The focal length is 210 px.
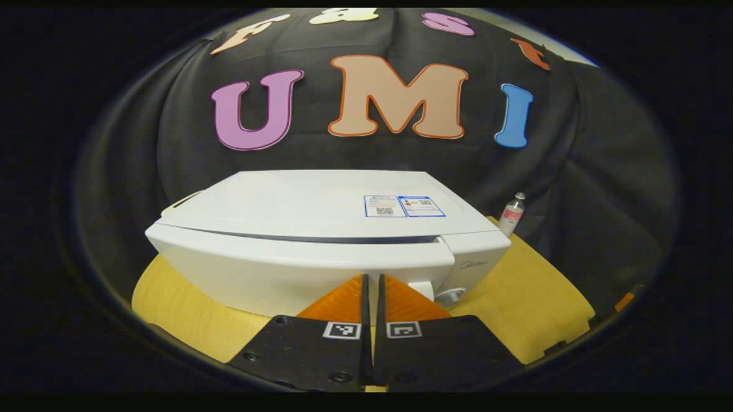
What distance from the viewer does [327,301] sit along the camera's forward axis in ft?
0.337

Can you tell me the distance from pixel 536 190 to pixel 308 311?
78.2cm

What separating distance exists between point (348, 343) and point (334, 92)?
0.526 metres

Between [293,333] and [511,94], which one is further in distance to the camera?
[511,94]

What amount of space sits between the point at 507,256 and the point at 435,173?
0.350 m

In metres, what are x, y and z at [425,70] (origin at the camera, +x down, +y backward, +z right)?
(-0.396, -0.388, 0.148)

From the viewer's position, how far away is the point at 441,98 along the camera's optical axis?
42.8 cm

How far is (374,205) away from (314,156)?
349 millimetres

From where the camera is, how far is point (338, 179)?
12.12 inches

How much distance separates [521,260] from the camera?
1.393ft

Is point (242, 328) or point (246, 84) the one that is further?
point (246, 84)

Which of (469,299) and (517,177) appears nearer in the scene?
(469,299)

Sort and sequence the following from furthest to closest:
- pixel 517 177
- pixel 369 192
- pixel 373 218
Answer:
pixel 517 177
pixel 369 192
pixel 373 218

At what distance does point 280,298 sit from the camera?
177 mm

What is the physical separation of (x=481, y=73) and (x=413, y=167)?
15.06 inches

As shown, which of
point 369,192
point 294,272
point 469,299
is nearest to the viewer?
point 294,272

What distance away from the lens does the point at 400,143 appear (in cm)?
49.3

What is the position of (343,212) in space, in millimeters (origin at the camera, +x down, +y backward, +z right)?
(8, -208, -24)

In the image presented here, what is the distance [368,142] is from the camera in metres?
0.490

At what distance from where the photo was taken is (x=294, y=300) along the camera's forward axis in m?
0.178

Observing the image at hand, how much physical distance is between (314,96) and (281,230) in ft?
1.394

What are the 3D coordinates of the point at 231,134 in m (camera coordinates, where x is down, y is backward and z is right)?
(-0.240, -0.462, -0.404)

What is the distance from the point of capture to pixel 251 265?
0.143 metres
